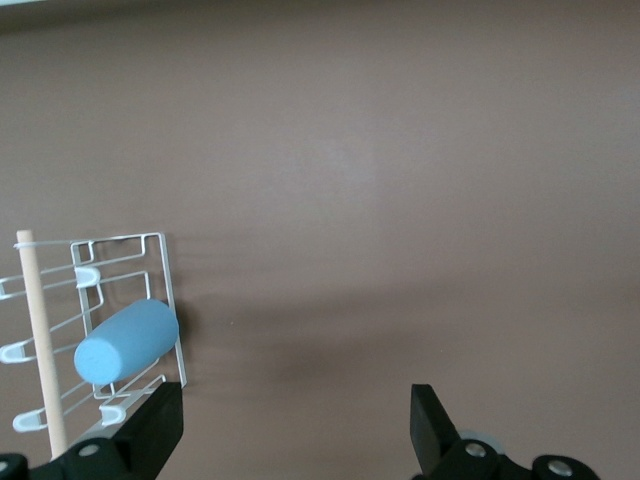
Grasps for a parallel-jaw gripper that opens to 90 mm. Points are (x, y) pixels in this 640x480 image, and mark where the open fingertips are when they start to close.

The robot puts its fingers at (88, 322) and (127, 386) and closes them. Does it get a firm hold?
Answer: Yes

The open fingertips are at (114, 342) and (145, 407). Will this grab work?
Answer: No

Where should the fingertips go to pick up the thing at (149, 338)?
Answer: [[100, 315], [140, 379]]

